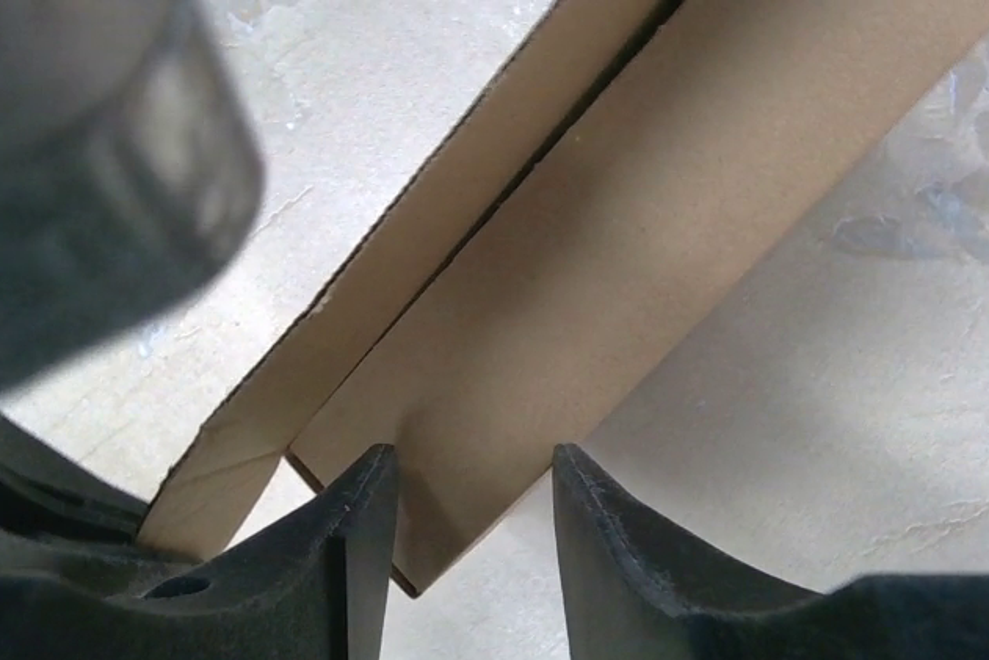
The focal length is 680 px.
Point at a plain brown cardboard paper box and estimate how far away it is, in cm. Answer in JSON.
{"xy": [768, 85], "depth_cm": 13.7}
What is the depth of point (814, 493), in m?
0.222
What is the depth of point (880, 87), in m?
0.134
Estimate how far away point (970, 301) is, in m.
0.210
